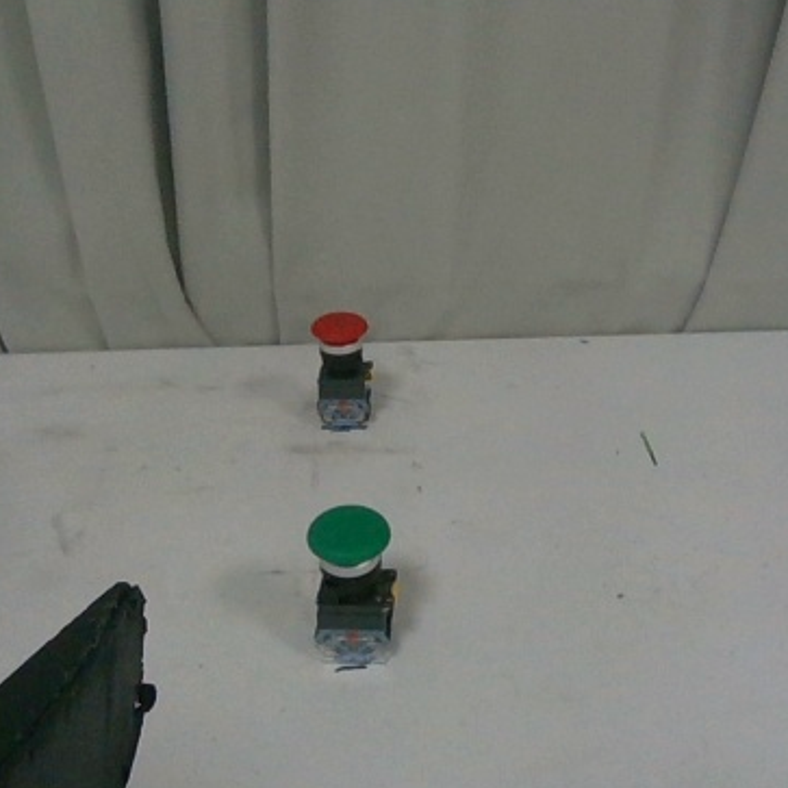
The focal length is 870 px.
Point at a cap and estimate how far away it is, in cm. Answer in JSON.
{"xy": [346, 535], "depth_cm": 39.6}
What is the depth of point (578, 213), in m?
0.65
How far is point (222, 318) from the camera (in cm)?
71.0
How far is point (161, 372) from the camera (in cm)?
69.6
